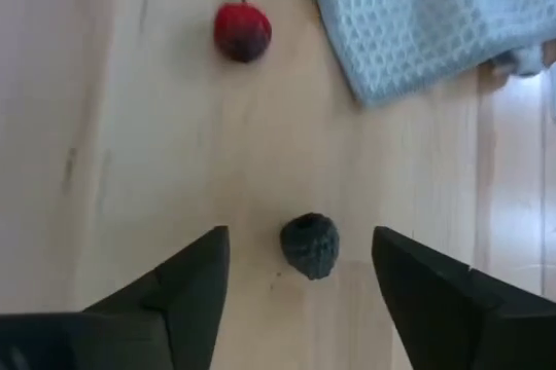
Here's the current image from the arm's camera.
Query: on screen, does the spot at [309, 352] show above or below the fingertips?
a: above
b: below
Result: b
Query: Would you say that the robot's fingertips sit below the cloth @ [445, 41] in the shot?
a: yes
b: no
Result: a
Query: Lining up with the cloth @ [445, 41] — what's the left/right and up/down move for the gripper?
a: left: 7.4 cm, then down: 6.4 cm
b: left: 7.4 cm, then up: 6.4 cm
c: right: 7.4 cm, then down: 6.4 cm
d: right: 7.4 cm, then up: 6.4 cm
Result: d
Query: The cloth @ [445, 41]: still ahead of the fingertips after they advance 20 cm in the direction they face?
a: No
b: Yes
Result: a
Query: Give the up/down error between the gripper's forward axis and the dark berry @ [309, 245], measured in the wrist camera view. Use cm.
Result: down: 1.5 cm
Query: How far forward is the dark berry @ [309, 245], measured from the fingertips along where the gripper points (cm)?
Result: 2.2 cm
